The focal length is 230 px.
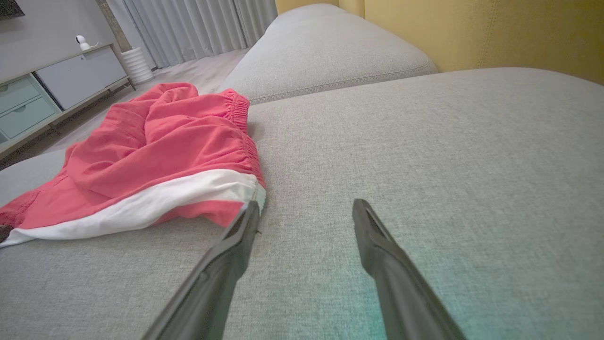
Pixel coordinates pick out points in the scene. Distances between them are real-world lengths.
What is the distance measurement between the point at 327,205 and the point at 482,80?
0.28 metres

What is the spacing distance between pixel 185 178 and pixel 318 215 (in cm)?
9.1

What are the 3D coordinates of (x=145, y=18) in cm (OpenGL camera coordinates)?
(-211.5, 231.2, -302.3)

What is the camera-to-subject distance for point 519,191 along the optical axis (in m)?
0.14

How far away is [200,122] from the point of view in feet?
0.60

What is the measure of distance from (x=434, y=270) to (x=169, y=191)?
0.542 ft

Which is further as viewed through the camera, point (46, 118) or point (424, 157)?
point (46, 118)

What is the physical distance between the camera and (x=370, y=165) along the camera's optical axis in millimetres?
186

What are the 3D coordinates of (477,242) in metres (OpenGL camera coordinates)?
(0.097, -0.030, -0.127)

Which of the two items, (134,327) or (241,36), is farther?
(241,36)

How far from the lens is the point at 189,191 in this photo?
0.14m

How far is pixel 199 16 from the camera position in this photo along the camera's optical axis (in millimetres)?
3020

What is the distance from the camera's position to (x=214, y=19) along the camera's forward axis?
3033mm

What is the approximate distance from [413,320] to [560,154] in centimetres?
20.1

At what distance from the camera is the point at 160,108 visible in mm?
247

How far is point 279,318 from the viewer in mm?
120

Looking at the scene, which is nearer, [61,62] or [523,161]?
[523,161]

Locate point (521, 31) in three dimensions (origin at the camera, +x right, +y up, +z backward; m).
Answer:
(0.379, 0.274, -0.379)

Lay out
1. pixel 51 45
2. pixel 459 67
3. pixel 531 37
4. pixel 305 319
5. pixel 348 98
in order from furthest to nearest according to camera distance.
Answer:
pixel 51 45 → pixel 459 67 → pixel 531 37 → pixel 348 98 → pixel 305 319

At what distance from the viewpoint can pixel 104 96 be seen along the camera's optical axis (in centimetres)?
245.2

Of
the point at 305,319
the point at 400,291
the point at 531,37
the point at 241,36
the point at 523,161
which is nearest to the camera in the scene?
the point at 400,291

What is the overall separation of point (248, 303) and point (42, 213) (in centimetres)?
23.3

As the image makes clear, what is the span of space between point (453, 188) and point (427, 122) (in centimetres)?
9.0
